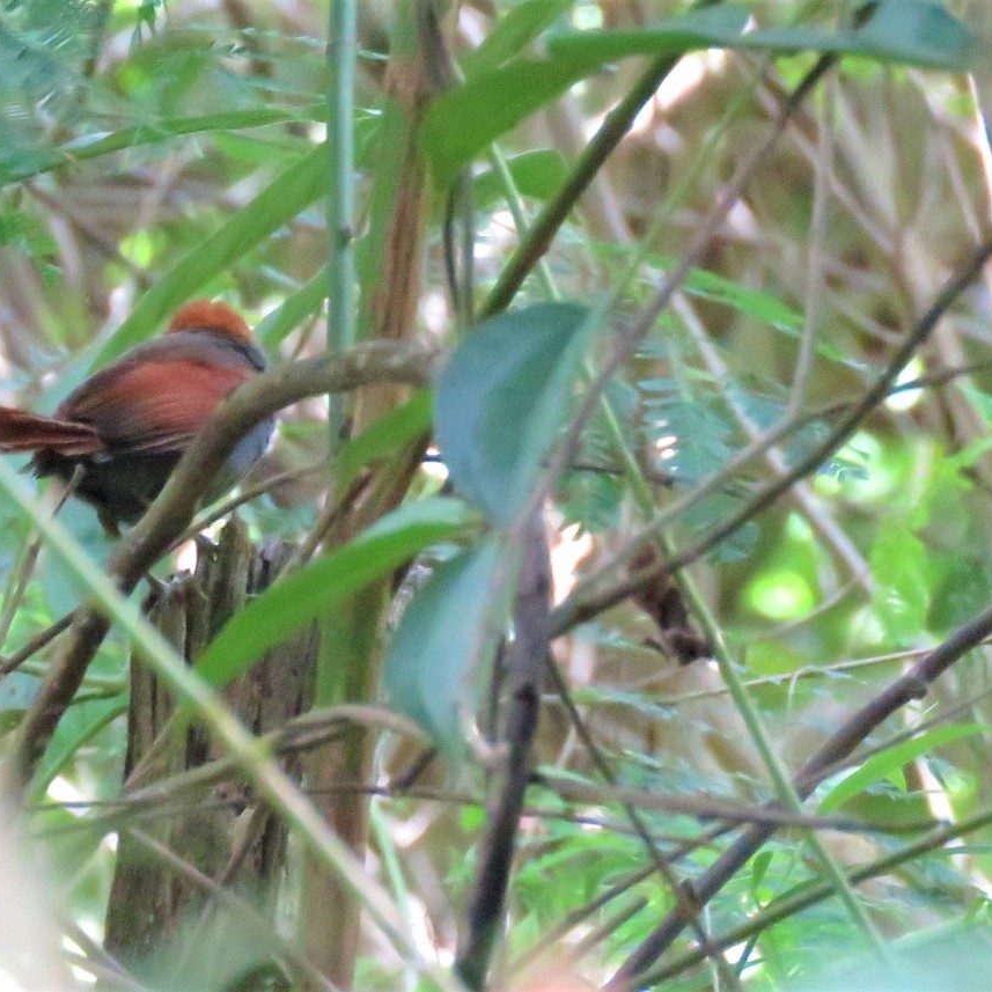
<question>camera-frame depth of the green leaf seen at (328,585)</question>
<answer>615 mm</answer>
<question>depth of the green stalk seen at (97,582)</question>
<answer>626 mm</answer>
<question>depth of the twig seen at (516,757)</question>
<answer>608 mm</answer>
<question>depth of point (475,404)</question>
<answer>630 mm</answer>
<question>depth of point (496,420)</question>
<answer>626 mm</answer>
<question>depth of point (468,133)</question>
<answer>707 mm</answer>
